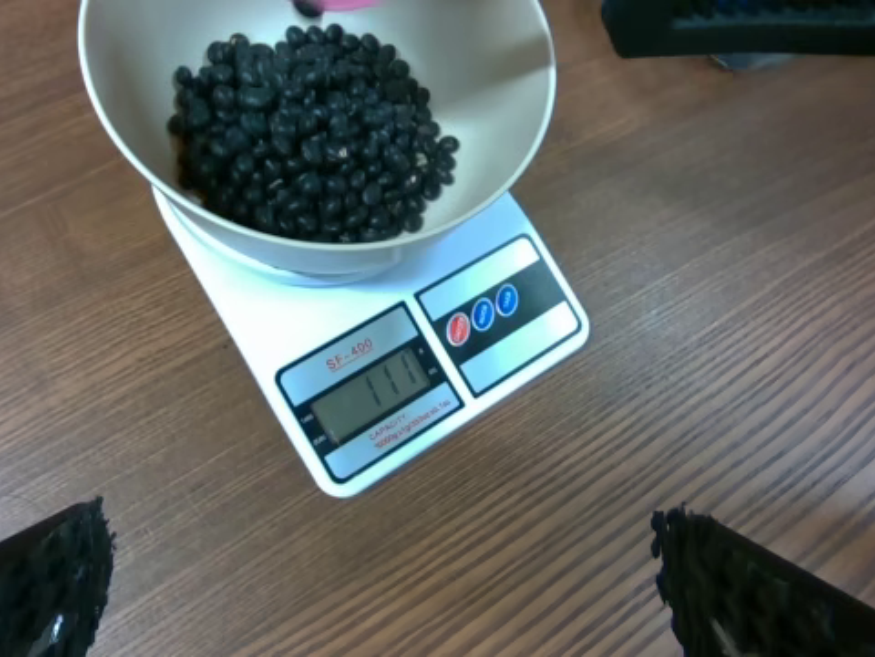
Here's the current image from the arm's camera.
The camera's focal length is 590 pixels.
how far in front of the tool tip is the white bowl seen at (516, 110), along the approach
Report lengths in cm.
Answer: 17.8 cm
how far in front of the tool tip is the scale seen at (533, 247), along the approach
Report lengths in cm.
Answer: 20.9 cm
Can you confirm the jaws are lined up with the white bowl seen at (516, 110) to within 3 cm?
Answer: no
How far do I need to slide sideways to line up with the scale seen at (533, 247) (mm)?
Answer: right 66 mm
